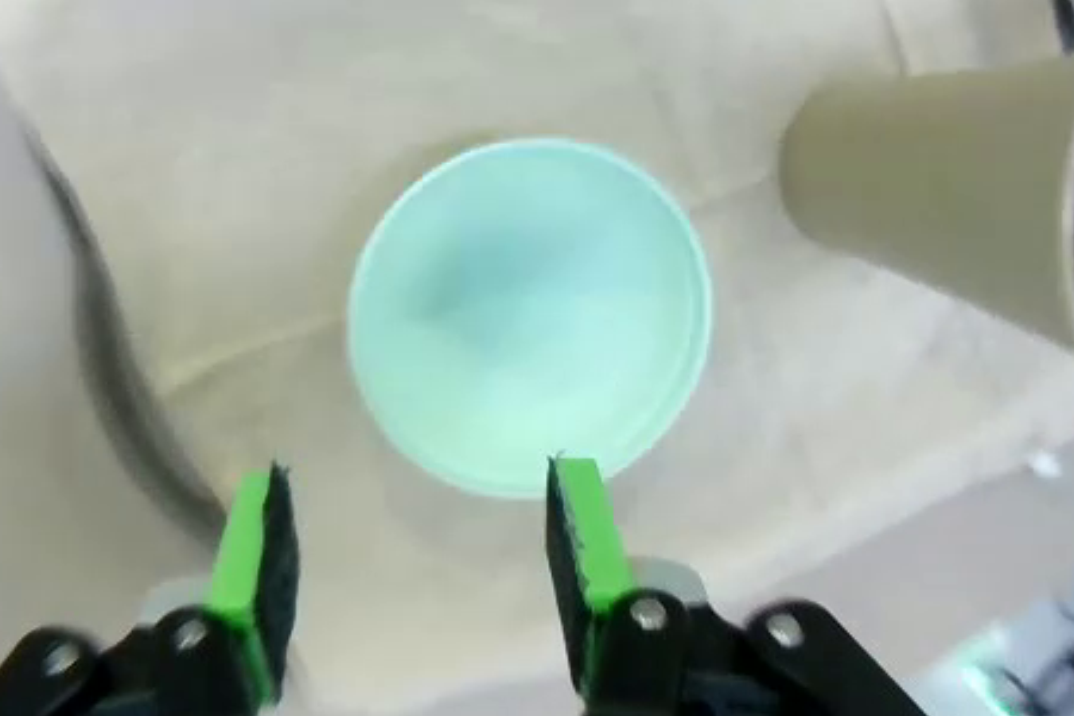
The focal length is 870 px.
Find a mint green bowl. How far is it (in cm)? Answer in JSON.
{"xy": [528, 316], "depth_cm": 27.9}
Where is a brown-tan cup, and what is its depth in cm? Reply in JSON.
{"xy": [1001, 225], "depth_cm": 19.0}
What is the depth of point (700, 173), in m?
0.32
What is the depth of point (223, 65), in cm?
26.8
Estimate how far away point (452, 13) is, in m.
0.28
